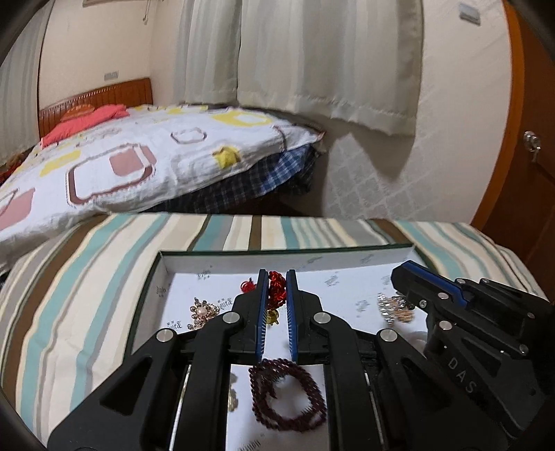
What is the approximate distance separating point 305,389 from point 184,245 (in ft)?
0.766

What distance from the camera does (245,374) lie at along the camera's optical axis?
148 millimetres

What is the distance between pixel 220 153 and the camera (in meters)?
0.582

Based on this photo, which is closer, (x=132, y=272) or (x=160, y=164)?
(x=132, y=272)

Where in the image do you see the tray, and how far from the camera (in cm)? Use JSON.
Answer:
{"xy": [277, 255], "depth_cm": 23.3}

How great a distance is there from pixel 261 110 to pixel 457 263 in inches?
39.14

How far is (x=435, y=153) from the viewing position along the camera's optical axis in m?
0.583

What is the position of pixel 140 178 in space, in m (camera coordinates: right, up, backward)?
(-0.335, 0.111, -0.437)

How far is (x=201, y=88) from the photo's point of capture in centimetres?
102.6

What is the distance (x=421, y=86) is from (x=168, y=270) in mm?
871

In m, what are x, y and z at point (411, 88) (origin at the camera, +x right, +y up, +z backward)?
(0.443, 0.449, -0.499)

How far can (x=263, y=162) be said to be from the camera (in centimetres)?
69.8

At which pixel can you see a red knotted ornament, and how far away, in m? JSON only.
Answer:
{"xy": [276, 290], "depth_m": 0.121}

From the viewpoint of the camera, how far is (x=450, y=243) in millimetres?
333

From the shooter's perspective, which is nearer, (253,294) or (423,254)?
(253,294)

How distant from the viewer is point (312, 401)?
0.411 ft

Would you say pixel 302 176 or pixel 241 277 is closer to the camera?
pixel 241 277

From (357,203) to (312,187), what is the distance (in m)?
0.240

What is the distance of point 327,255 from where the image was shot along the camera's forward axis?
0.797ft
